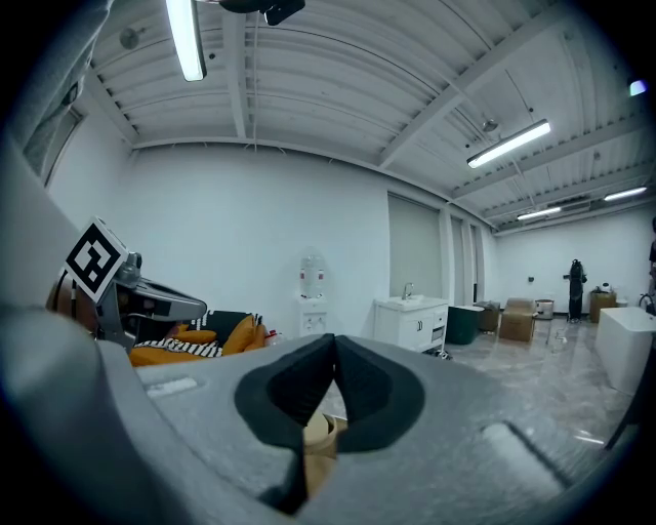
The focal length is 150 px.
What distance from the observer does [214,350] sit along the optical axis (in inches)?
40.78

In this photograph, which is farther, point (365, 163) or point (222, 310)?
point (365, 163)

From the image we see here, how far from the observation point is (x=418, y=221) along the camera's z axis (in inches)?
105.07

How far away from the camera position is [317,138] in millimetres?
1783

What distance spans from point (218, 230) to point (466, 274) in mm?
4984

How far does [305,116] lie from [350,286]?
2160 mm

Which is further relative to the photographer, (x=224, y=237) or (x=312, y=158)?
(x=312, y=158)

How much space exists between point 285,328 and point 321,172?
80.61 inches

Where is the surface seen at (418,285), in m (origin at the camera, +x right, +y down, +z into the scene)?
(1.516, 0.531, 2.493)

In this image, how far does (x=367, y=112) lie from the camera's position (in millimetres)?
1369

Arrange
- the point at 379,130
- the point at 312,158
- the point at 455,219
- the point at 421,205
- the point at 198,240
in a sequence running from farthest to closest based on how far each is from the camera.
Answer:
the point at 455,219
the point at 421,205
the point at 312,158
the point at 379,130
the point at 198,240

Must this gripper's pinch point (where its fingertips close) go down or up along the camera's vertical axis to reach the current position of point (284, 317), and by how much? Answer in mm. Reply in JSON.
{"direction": "down", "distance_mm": 654}

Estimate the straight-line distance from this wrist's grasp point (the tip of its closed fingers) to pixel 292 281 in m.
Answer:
1.699

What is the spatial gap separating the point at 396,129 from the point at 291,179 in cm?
149.1

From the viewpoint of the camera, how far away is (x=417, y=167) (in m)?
2.188

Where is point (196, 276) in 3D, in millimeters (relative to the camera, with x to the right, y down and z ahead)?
(-1506, 233, 1386)

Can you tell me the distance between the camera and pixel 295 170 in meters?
1.875

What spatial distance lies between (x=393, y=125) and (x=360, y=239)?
1.532 m

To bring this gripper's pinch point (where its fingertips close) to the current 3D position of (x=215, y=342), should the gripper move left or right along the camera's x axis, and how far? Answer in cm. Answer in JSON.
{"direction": "left", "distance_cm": 111.4}

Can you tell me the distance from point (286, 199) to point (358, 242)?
3.511ft

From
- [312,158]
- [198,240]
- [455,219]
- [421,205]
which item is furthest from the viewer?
[455,219]

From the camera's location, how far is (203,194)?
1.477 m

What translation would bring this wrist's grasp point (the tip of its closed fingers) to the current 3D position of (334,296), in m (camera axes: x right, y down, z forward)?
(0.036, 0.456, 1.754)

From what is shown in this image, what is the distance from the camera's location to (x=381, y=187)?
229.3 centimetres

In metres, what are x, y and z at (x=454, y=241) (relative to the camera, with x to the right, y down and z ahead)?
(2.869, -0.325, 3.085)

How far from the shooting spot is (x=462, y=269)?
3137mm

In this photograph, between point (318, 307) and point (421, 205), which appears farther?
point (421, 205)
